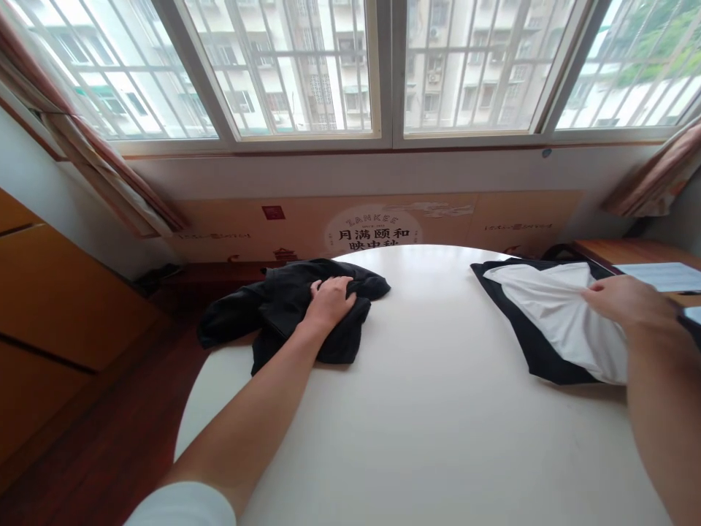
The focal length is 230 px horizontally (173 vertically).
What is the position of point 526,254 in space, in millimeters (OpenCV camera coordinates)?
(1216, -80, 1464)

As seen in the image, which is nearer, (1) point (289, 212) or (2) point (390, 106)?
(2) point (390, 106)

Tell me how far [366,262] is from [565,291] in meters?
0.51

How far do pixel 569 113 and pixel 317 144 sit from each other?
152.7 centimetres

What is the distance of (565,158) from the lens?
1025 millimetres

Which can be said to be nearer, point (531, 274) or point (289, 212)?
point (531, 274)

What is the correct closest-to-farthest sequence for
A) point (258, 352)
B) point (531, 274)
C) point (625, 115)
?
point (258, 352) → point (531, 274) → point (625, 115)

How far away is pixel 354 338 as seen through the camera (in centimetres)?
40.5

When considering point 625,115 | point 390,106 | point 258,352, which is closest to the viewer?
point 258,352

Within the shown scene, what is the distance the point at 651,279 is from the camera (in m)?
0.77

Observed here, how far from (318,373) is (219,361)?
0.17m

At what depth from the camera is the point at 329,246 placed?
4.908 feet

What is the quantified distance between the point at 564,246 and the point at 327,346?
1563mm

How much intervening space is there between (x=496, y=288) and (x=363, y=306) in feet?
0.93

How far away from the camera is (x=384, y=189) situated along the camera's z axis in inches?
48.22

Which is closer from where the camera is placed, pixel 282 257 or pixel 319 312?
pixel 319 312

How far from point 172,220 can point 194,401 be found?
1.42 m

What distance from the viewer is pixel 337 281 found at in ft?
1.51

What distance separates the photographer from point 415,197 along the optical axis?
4.075 ft

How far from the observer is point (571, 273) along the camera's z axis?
0.41 metres

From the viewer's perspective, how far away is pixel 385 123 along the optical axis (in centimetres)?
103.6

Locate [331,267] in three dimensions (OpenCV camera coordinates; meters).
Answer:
(-0.039, 0.015, 0.535)

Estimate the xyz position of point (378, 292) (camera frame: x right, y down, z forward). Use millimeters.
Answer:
(64, 87, 509)
